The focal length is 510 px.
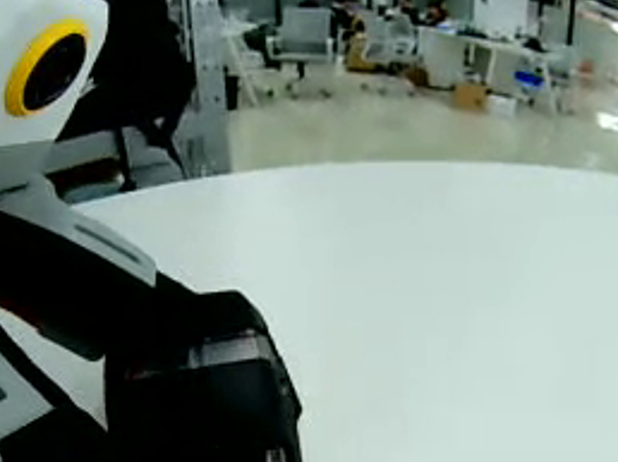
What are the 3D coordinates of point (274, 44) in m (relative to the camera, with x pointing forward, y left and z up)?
(4.510, 0.275, 1.767)

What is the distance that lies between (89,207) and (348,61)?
14.996ft

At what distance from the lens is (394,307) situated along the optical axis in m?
0.281

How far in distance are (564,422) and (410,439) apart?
75 millimetres

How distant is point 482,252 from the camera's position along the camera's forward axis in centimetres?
34.6

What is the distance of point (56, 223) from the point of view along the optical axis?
6.12 inches

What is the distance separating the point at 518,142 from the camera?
3320 millimetres

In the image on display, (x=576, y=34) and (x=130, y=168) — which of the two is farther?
(x=576, y=34)

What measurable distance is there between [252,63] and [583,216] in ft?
14.413

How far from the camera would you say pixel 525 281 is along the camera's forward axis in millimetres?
309

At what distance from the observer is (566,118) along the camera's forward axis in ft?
13.415

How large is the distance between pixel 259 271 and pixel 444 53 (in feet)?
14.593

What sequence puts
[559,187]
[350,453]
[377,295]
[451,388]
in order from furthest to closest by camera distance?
[559,187] → [377,295] → [451,388] → [350,453]

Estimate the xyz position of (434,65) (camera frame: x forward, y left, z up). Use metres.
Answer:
(4.315, -1.103, 1.538)

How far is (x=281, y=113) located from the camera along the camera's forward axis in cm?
362.3

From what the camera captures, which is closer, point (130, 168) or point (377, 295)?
point (377, 295)

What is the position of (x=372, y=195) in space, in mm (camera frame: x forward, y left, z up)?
(447, -55, 33)

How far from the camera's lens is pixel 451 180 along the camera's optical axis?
49.1cm

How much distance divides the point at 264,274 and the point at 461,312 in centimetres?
12.4

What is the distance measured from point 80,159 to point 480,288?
0.922 metres

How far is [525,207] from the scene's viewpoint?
0.436 metres

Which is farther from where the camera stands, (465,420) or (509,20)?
(509,20)

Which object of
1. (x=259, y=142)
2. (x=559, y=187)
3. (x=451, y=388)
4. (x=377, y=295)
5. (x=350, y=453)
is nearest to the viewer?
(x=350, y=453)
